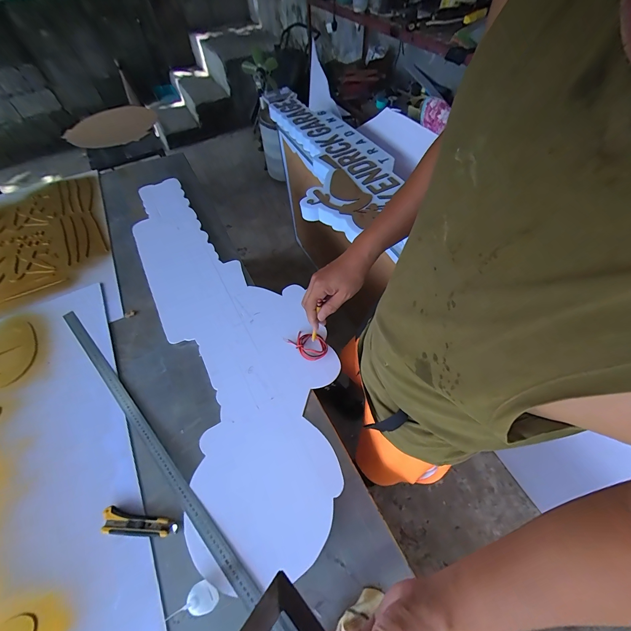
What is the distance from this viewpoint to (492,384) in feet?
0.803

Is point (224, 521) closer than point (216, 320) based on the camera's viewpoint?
Yes

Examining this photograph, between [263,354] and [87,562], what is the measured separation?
1.630ft

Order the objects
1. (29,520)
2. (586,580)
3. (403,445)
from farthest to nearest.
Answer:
1. (29,520)
2. (403,445)
3. (586,580)

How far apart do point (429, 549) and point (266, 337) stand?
3.465ft

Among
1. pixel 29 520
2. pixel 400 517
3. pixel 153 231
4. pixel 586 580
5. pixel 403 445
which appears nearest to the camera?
pixel 586 580

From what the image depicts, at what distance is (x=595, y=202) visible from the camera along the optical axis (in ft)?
0.510

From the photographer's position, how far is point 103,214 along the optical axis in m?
1.153

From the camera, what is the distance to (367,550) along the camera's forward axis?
966 mm

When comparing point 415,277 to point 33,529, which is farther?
point 33,529

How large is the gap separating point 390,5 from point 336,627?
7.205 ft

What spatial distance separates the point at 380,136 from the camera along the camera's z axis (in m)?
1.476

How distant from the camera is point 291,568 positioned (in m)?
0.515

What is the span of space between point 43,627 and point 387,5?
2.316 m

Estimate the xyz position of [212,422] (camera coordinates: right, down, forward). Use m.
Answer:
(-0.230, 0.239, 0.662)

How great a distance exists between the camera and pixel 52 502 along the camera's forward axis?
59.5 centimetres

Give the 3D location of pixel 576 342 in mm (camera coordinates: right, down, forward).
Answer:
(154, 16, 175)

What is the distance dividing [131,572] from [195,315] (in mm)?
557

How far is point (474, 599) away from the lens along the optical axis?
0.946 ft

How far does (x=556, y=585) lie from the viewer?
0.273m

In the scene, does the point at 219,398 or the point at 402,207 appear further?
the point at 219,398

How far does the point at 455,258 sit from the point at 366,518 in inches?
42.44

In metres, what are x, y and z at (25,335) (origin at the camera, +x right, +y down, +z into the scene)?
(-0.808, 0.054, 0.825)
